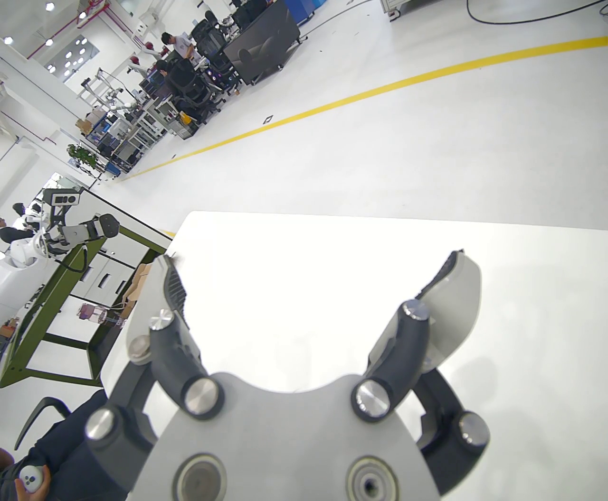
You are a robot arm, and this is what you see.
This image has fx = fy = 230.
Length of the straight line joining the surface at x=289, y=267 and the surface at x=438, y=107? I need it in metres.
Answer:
approximately 1.42 m
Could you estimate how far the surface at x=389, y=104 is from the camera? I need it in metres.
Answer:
approximately 1.51 m
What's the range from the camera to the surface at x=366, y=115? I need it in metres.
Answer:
approximately 1.59 m
